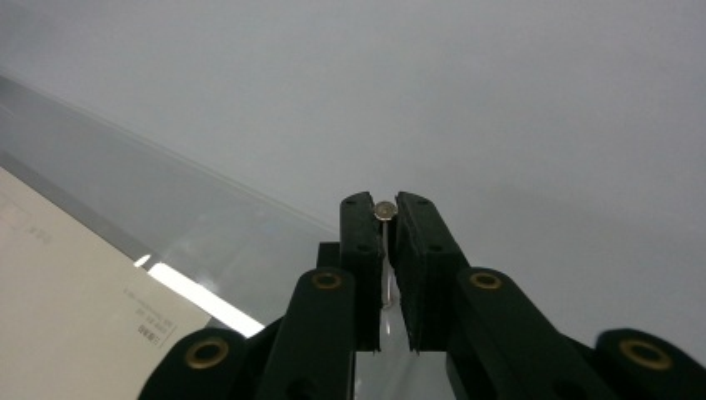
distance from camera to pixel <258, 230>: 16.3 cm.
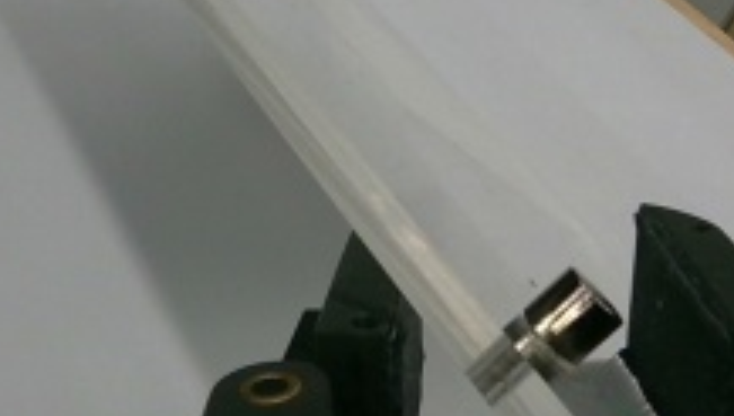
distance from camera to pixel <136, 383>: 22.3 cm.
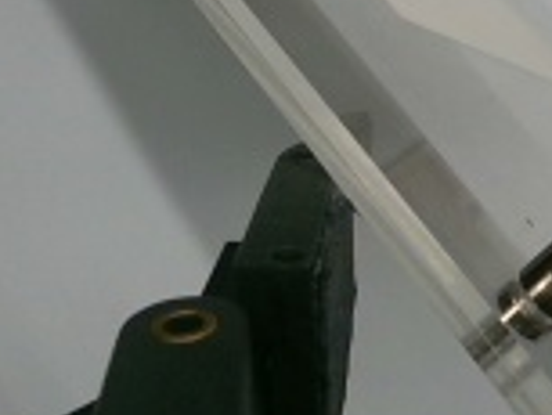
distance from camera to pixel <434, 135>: 27.2 cm.
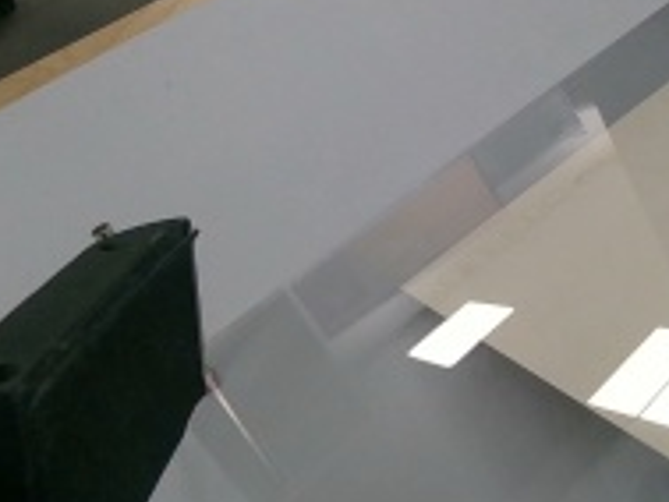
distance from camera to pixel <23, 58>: 162.9 cm.
